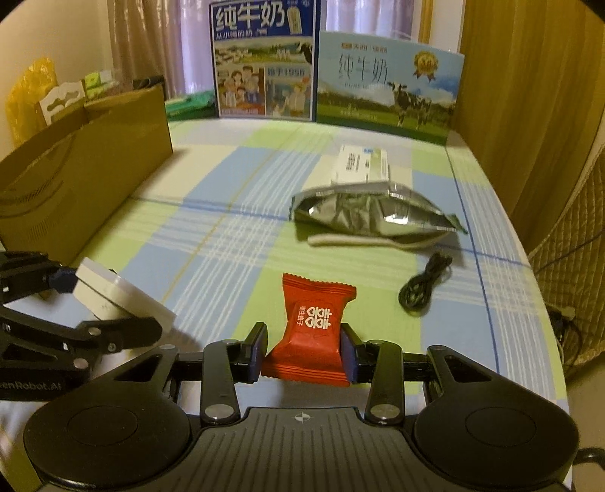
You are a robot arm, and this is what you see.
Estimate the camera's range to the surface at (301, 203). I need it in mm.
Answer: 275 mm
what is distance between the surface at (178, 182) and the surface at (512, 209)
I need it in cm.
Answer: 88.5 cm
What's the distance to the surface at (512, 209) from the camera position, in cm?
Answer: 68.4 cm
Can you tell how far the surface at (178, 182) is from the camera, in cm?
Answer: 37.8 cm
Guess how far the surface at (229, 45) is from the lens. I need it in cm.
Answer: 44.0 cm
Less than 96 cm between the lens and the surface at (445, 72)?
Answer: Yes
